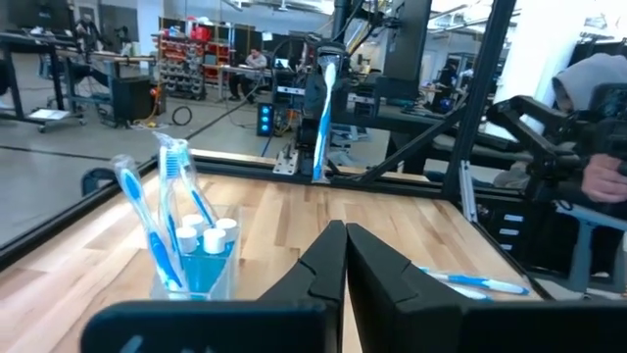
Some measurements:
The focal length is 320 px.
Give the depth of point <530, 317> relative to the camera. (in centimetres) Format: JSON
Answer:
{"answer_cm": 3.5}
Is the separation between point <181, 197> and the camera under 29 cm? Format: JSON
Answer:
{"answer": false}
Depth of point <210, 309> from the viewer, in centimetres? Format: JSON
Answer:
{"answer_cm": 3.5}
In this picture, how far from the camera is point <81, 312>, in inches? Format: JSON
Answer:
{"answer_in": 14.2}
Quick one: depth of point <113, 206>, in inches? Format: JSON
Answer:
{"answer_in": 22.6}
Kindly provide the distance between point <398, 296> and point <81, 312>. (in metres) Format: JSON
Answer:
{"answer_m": 0.434}
